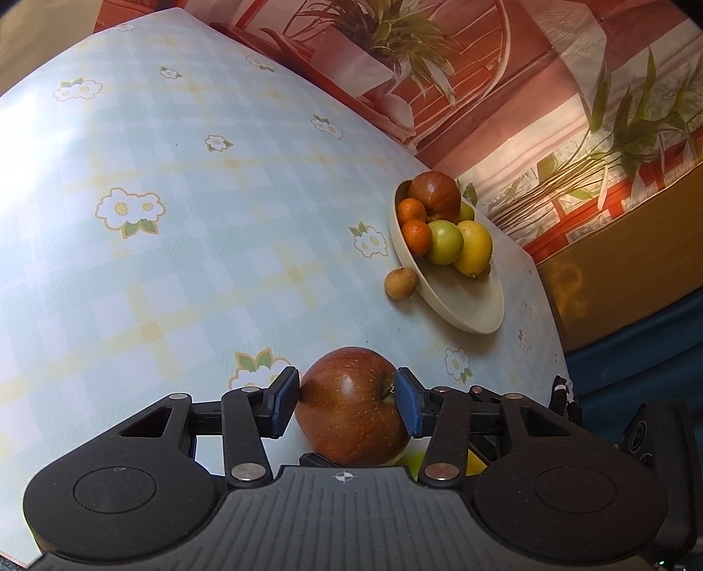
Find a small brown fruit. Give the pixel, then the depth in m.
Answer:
(401, 283), 0.269 m

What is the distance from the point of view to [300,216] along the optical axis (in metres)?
0.259

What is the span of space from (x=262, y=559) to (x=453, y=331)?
31.2cm

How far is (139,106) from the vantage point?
0.648 ft

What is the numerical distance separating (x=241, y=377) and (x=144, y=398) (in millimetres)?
57

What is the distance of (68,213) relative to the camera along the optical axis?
0.139 metres

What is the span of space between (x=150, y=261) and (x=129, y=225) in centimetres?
2.9

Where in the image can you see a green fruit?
(415, 461)

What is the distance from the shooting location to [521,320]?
0.463m

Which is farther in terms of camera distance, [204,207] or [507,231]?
[507,231]

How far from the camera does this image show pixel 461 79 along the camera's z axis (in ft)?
1.482

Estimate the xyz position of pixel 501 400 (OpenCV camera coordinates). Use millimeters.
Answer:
(50, 33, 92)

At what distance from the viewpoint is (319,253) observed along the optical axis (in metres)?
0.254

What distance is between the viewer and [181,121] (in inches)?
8.66

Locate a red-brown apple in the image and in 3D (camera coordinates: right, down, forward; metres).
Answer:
[352,404], at (0.003, 0.047, 0.139)

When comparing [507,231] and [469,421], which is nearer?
[469,421]

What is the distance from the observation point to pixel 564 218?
0.673m

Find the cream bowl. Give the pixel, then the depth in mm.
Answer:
(466, 308), 354 mm

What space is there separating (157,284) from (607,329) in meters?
1.078

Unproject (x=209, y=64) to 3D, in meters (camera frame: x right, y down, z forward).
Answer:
(-0.151, -0.259, 0.275)

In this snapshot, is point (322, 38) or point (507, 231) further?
point (507, 231)
